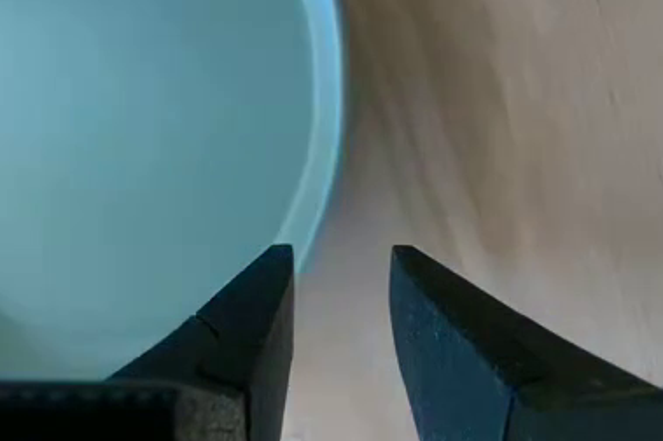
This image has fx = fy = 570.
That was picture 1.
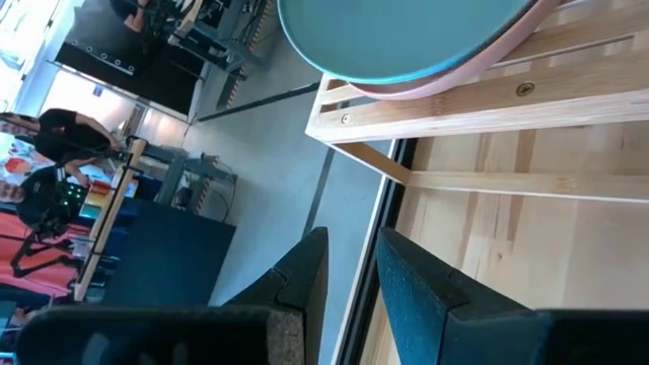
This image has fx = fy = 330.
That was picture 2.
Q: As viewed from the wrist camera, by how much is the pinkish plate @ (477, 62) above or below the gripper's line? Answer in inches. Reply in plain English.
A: 2.3 in up.
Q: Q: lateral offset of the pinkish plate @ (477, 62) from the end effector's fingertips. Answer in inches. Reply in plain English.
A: For the pinkish plate @ (477, 62): 2.9 in right.
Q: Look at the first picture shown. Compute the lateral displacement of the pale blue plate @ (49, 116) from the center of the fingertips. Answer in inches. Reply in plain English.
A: Maybe 3.4 in left.
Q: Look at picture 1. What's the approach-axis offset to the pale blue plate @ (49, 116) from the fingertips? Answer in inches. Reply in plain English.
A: About 2.9 in along the axis.
